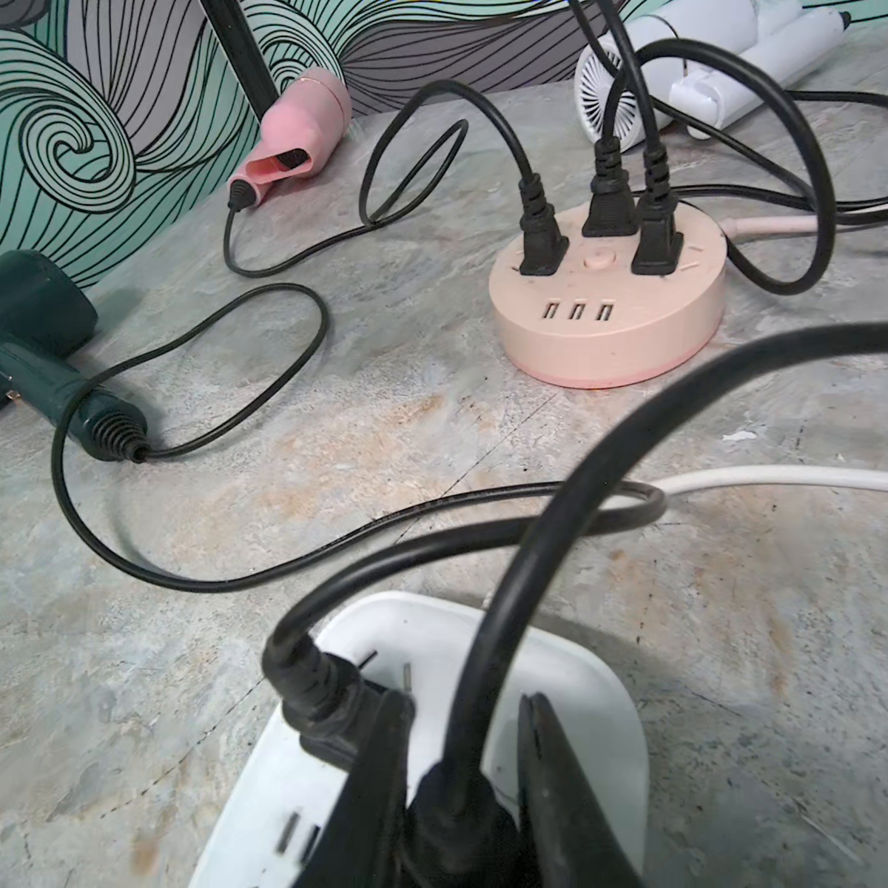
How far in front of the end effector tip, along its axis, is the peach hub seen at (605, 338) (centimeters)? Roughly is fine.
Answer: 14 cm forward.
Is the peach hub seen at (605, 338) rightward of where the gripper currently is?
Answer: yes
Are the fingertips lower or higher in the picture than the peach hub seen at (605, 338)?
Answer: The fingertips are lower in the picture.
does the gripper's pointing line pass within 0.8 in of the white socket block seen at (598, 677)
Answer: no
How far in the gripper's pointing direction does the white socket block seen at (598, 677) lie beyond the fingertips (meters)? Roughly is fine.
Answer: Something like 0.02 m.
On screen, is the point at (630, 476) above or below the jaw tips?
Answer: The point at (630, 476) appears above the jaw tips in the camera image.
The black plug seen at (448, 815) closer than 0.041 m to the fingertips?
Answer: yes
